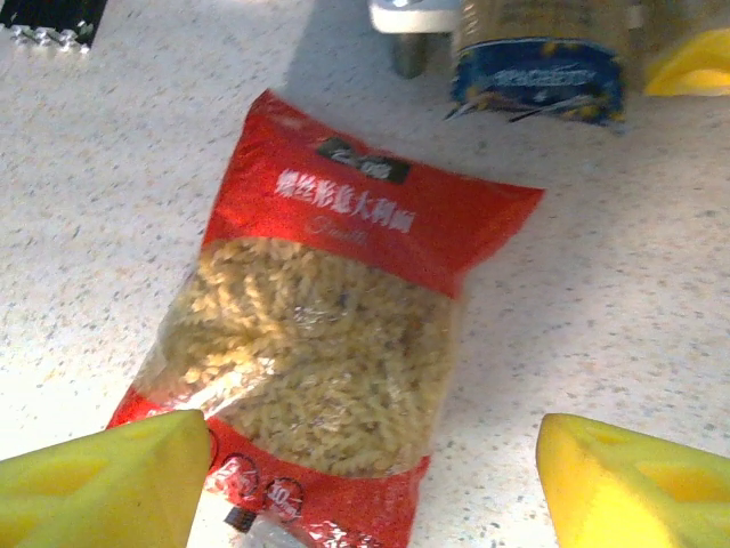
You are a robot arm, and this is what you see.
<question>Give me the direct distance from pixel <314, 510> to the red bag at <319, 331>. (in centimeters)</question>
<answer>The direct distance between pixel <314, 510> and the red bag at <319, 331> works out to 8.2 cm.</answer>
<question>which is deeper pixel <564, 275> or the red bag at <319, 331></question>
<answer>Measured from the camera, the farther of pixel <564, 275> and the red bag at <319, 331> is pixel <564, 275>.</answer>
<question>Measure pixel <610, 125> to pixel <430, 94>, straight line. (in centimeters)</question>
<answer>The distance of pixel <610, 125> from pixel <430, 94> is about 12.7 cm.</answer>
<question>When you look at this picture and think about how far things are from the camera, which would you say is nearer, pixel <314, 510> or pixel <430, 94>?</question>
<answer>Between pixel <314, 510> and pixel <430, 94>, the one closer to the camera is pixel <314, 510>.</answer>
